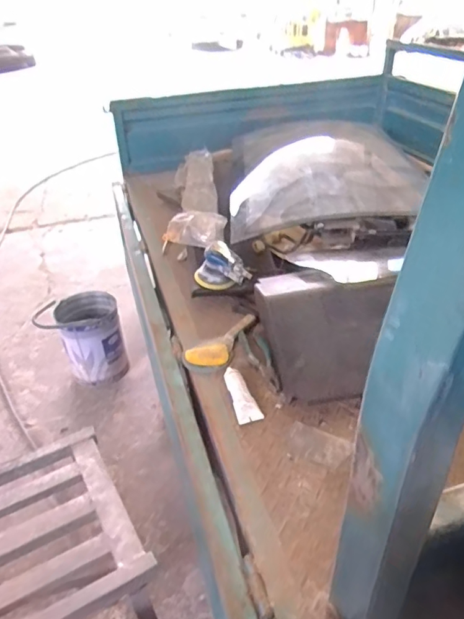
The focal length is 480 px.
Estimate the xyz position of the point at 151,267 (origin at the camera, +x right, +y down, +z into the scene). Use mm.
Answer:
(-278, -145, 1664)

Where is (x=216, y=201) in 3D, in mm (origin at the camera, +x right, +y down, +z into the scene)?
(-55, -391, 1740)

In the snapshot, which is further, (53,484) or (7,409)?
(7,409)

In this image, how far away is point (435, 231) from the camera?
211 mm

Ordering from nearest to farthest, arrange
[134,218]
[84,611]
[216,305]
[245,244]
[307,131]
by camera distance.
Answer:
[84,611]
[216,305]
[245,244]
[134,218]
[307,131]

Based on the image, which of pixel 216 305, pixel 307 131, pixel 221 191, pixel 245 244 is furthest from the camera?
pixel 307 131

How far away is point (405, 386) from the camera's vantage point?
24.3 centimetres

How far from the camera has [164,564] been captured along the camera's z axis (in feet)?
4.804

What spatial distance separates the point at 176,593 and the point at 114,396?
0.952 metres

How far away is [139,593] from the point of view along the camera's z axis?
77.8 centimetres

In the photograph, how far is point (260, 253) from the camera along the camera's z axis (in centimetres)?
149.8

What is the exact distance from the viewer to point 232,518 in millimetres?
814

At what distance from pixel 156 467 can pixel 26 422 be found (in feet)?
2.168

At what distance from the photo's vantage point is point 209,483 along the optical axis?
0.874 m

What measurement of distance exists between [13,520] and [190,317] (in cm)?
62.3

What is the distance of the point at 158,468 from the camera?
1761 millimetres

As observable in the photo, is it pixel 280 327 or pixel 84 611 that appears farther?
pixel 280 327

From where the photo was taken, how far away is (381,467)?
0.907ft

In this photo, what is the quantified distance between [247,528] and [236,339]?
49.3 cm

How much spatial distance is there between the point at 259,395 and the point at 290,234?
710 millimetres

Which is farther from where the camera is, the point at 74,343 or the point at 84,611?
the point at 74,343

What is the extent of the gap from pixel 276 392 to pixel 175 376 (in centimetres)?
25.2

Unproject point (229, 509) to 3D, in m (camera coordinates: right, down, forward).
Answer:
(-0.005, 0.343, 0.825)
